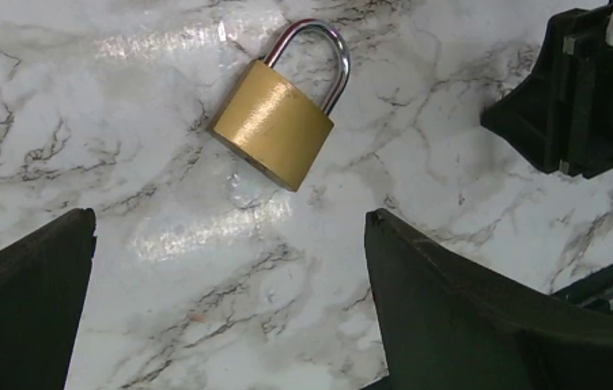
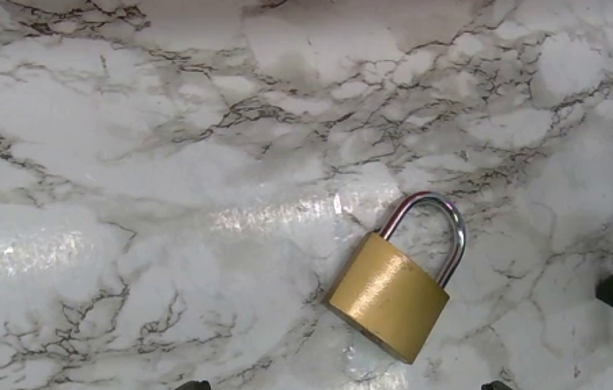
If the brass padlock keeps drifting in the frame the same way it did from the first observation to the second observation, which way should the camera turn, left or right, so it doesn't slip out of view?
right

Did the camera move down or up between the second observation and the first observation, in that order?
down

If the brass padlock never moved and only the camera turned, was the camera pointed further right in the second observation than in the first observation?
no

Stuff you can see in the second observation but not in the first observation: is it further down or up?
up

